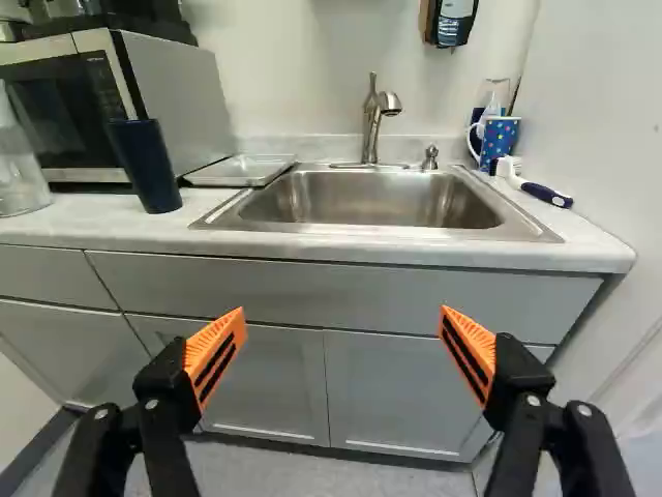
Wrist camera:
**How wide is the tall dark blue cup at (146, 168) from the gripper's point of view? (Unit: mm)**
About 76 millimeters

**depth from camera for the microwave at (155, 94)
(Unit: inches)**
About 19.6 inches

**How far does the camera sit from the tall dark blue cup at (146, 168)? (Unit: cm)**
About 42.2 centimeters

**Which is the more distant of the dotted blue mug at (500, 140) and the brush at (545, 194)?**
The dotted blue mug

